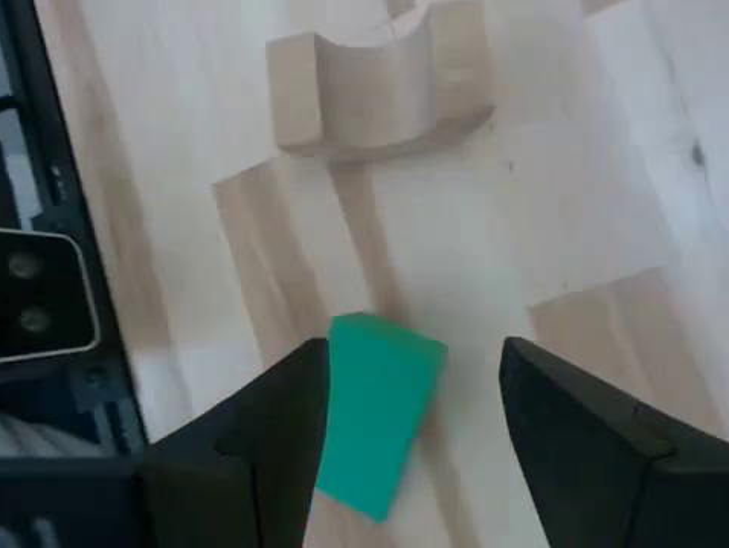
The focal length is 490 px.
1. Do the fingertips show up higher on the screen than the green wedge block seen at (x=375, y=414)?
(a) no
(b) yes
b
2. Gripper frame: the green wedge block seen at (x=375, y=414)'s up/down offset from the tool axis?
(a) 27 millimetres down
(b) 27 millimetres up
a
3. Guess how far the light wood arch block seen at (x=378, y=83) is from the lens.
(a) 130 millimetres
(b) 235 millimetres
a
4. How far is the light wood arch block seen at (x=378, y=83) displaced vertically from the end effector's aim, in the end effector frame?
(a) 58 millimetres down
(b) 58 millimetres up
b
